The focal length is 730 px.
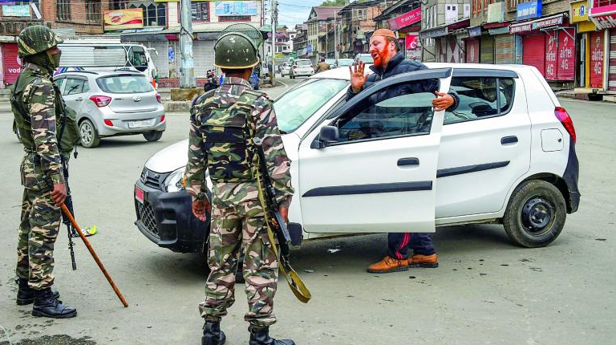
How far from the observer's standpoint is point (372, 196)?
561cm

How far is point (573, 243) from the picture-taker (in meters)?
6.78

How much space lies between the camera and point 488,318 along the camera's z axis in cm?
477

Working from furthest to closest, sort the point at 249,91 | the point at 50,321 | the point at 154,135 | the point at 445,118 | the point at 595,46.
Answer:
the point at 595,46
the point at 154,135
the point at 445,118
the point at 50,321
the point at 249,91

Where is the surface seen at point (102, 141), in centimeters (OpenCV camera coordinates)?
(-462, -69, 1643)

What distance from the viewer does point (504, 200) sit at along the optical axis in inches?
250

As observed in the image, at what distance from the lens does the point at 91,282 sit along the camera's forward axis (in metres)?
5.79

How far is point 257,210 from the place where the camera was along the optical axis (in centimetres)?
404

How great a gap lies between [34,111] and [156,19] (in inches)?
2117

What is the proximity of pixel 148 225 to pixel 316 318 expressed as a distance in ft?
5.74

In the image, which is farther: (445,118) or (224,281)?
(445,118)

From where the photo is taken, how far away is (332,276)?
5.87m

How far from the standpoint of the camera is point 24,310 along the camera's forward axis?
5065mm

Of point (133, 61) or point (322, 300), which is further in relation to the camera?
point (133, 61)

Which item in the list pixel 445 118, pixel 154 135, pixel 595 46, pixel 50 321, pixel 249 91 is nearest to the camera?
pixel 249 91

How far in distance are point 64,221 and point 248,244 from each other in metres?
1.85

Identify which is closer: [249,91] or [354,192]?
[249,91]

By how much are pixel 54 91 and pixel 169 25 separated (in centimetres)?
5205

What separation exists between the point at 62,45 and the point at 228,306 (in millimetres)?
32422

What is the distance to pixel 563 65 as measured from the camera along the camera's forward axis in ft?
118

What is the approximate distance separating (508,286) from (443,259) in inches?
36.2

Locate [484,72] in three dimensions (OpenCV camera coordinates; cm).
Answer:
(155, -88, 640)

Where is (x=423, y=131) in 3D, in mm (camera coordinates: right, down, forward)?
(910, -327, 5773)
